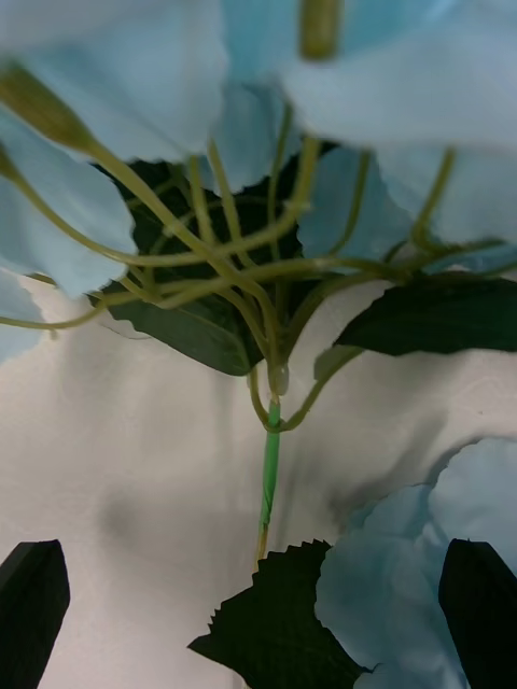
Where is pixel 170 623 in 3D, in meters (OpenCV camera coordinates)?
(-0.030, 0.100, 0.149)

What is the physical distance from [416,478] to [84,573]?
0.116 meters

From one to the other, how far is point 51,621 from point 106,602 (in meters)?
0.047

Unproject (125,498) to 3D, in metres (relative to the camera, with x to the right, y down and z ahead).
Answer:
(-0.041, 0.049, 0.133)

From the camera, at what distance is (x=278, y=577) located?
0.126 metres

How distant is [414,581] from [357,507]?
1.30 inches

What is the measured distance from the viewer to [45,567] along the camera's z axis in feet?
0.323

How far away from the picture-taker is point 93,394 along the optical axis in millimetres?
122

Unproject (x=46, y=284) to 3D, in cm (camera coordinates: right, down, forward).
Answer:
(-5.6, -1.6, 11.2)

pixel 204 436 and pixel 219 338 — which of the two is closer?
pixel 219 338

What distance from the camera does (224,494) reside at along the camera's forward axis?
0.447 feet

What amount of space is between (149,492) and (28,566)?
43 millimetres

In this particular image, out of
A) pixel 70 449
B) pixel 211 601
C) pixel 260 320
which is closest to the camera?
pixel 260 320

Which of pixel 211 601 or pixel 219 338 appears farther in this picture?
pixel 211 601

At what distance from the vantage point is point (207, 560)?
0.143 meters

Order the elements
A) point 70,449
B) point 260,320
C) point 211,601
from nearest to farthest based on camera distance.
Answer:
point 260,320
point 70,449
point 211,601

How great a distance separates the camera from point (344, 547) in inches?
5.35

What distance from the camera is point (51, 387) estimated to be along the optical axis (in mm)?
120

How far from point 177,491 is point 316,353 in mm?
62

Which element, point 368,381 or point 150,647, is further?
point 150,647

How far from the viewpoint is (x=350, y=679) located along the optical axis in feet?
0.355

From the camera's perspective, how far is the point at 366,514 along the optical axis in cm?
14.4

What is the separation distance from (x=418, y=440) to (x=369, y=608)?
5.2cm
